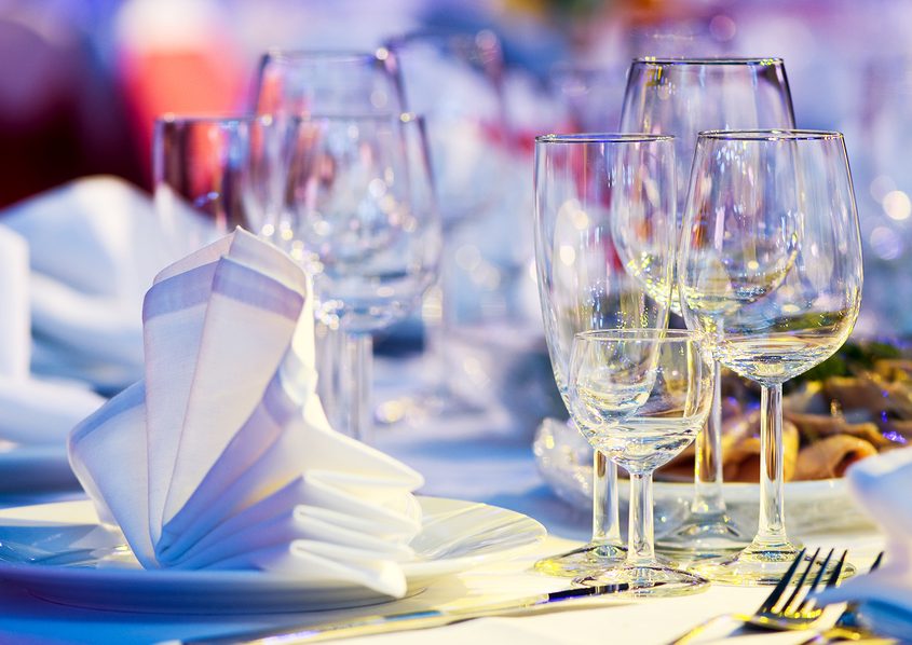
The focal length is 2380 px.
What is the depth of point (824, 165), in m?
0.974
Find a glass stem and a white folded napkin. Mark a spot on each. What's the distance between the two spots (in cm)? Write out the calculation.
Glass stem: pixel (771, 474), depth ≈ 100.6 cm
White folded napkin: pixel (241, 436), depth ≈ 93.2 cm
Difference in the image plane ≈ 21.8 cm
Depth difference = 100.6 − 93.2 = 7.4 cm
Distance = √(difference in the image plane² + depth difference²) = √(21.8² + 7.4²) = 23.0 cm
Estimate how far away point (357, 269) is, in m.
1.211
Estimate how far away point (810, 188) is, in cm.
97.2
